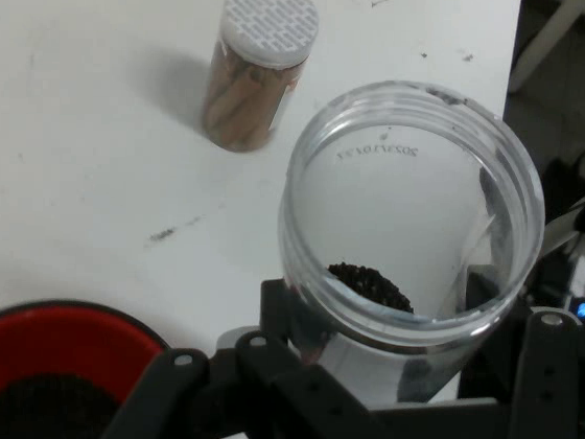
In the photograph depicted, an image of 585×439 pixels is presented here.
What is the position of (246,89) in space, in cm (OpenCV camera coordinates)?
(-3.2, -9.0, 43.6)

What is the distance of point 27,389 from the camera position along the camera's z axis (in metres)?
0.366

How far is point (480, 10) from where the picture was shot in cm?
65.2

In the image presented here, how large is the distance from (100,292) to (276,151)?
178 millimetres

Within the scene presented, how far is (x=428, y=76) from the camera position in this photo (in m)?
0.591

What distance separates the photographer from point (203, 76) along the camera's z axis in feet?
1.713

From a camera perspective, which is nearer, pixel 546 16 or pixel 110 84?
pixel 110 84

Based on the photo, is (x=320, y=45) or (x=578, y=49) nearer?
(x=320, y=45)

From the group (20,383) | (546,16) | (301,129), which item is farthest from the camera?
(546,16)

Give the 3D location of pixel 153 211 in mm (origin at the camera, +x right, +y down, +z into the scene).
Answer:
(-101, -6, 455)

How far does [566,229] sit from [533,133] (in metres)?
0.533

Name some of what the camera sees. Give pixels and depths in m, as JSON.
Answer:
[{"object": "lidded jar", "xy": [256, 69], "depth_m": 0.416}, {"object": "red bowl", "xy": [42, 341], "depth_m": 0.356}]

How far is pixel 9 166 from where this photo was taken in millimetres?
441

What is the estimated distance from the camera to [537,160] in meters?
1.343

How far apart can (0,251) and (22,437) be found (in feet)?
0.406

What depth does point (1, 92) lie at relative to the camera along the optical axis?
1.528ft

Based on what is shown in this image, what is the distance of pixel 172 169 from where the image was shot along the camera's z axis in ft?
1.558

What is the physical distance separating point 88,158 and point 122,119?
43 millimetres
